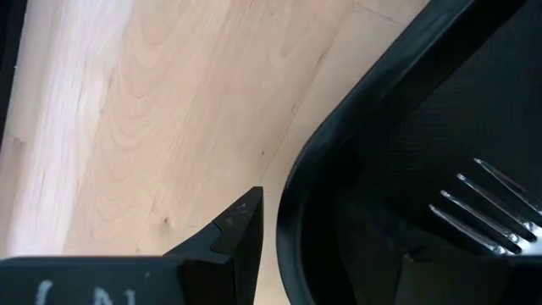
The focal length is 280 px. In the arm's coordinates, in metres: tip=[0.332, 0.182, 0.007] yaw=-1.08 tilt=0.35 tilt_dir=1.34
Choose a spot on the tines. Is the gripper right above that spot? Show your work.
Tines: pixel (486, 219)
Where the gripper would land: (298, 202)
Gap right in the picture: about 0.068 m
Gap up in the picture: about -0.002 m
Picture right, in the arm's axes = (cos(yaw), sin(yaw)) = (cos(-1.08), sin(-1.08)) = (0.471, -0.882)
Picture up, in the arm's axes = (-sin(yaw), cos(yaw)) = (0.882, 0.471)
Move = gap right * picture right + gap up * picture up = 0.068 * (0.471, -0.882) + (-0.002) * (0.882, 0.471) = (0.030, -0.061) m
New position = tip + move = (0.332, 0.182) + (0.030, -0.061) = (0.362, 0.121) m
Distance to move = sqrt(0.030^2 + (-0.061)^2) = 0.068 m
Lined up (within 0.02 m)? 0.068 >= 0.02, so no
